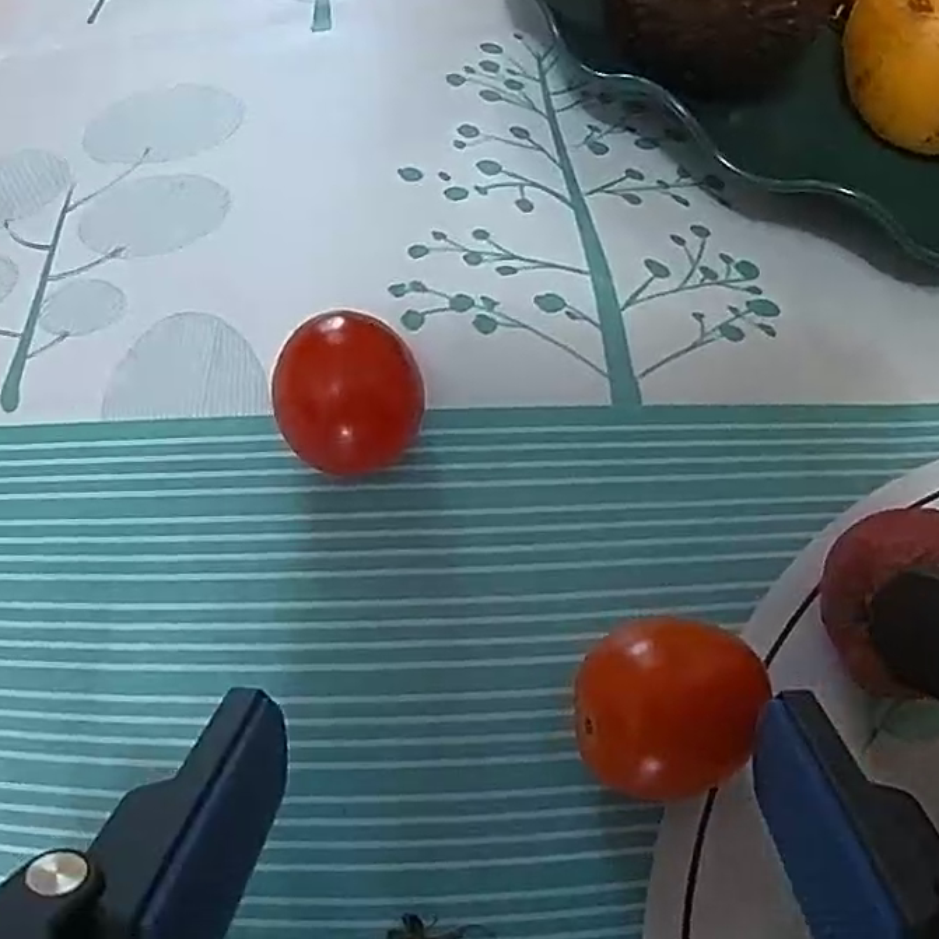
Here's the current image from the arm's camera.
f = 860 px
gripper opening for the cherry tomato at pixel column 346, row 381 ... 0.025 meters
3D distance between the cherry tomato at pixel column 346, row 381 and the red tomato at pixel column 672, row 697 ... 0.072 meters
